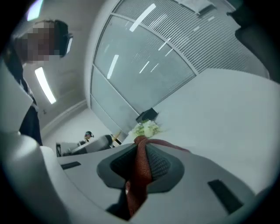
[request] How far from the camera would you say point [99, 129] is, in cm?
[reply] 241.0 centimeters
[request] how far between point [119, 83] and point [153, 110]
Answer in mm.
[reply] 890 millimeters
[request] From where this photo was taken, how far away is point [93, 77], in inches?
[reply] 55.1 inches
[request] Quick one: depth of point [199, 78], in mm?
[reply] 417 millimeters
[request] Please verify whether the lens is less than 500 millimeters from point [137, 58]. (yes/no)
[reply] no
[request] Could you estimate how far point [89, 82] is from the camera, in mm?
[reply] 1549 millimeters
